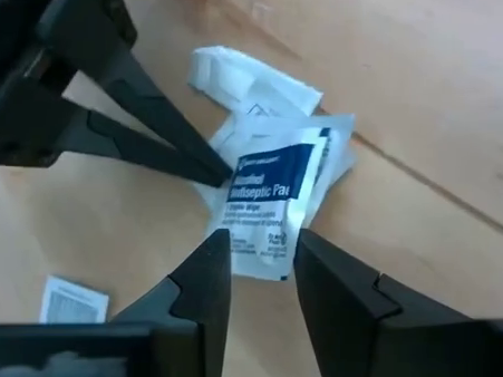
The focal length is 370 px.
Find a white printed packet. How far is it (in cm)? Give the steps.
Pixel: (261, 210)
Endpoints: (244, 275), (279, 135)
Span in the image = sqrt((279 - 244)**2 + (275 - 135)**2) = 144 px
Real span ~ 4.9 cm
Distance from the camera = focal length * real span / span in the image = 370 * 4.9 / 144 = 12.6 cm
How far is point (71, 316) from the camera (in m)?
0.169
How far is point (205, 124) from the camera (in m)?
0.153
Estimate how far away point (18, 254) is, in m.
0.198
